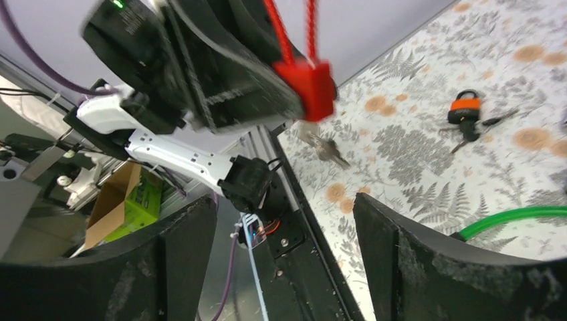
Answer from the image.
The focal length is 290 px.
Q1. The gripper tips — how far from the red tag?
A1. roughly 6 centimetres

